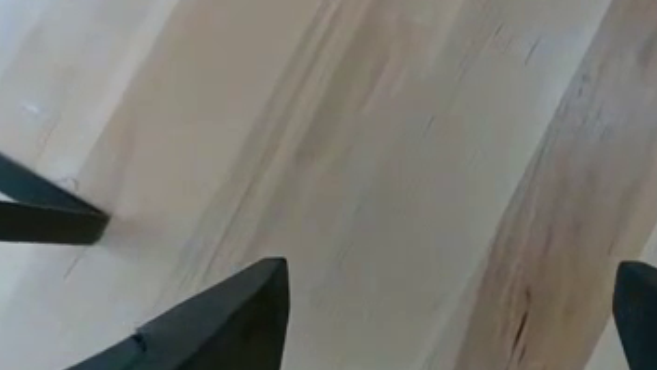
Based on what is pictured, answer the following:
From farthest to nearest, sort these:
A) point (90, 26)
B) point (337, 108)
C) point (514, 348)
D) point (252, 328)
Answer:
point (90, 26), point (337, 108), point (514, 348), point (252, 328)

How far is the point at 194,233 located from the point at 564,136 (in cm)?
12.7

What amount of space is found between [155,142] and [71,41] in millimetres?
50

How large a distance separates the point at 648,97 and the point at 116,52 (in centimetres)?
18.3

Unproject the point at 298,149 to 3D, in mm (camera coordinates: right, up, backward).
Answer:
(-9, 12, -206)

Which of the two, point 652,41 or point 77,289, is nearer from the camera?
point 652,41

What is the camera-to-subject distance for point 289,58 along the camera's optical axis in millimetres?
211

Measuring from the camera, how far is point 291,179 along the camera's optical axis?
0.205m

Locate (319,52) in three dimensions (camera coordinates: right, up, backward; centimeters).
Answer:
(-0.3, 4.5, -20.9)

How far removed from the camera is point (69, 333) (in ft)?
0.699

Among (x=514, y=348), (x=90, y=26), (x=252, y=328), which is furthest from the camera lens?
(x=90, y=26)

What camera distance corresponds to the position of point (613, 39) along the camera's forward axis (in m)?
0.190

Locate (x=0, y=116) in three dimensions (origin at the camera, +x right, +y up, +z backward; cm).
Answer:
(-11.4, 2.4, -22.9)

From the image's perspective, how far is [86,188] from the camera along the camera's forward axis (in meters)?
0.219

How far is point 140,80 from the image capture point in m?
0.220

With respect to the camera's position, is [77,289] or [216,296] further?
[77,289]

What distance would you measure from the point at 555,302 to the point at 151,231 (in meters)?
0.135

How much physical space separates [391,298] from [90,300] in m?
0.101

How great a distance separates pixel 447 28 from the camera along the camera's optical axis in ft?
0.661

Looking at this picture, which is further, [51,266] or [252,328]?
[51,266]

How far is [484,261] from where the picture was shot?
18.9 cm

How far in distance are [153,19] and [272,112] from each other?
5.6cm

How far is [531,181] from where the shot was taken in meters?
0.189
